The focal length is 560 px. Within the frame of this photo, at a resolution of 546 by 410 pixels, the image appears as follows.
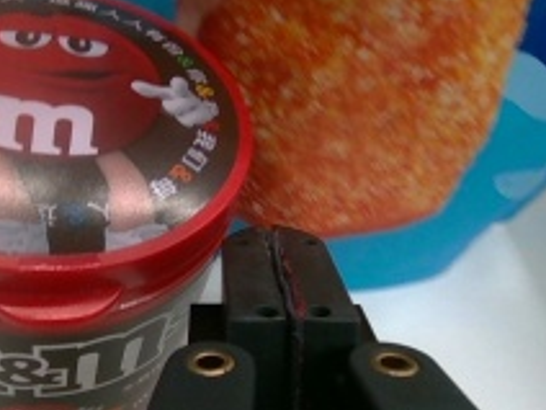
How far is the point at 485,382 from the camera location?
17.1 centimetres

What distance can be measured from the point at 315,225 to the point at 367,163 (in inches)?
0.89

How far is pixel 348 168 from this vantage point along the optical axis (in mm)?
133

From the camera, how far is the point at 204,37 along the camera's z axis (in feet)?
0.380

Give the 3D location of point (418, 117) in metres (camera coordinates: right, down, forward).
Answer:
(0.031, -0.018, 0.125)

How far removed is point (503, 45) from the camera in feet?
0.383

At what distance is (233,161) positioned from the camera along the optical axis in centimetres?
7.6

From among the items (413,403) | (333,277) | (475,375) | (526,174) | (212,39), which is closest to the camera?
(413,403)

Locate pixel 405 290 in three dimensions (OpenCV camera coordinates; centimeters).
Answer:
(4.2, 2.8, 18.5)

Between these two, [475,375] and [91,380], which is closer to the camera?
[91,380]

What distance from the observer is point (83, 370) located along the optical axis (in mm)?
73

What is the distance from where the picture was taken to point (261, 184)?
137 millimetres

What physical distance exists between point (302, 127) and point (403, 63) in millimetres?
24

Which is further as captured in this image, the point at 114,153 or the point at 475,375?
the point at 475,375

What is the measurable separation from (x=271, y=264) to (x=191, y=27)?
0.055m

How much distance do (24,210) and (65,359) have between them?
21mm

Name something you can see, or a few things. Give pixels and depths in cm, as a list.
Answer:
- candy tub (16,230): 7.1 cm

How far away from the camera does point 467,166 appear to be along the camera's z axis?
0.140 m
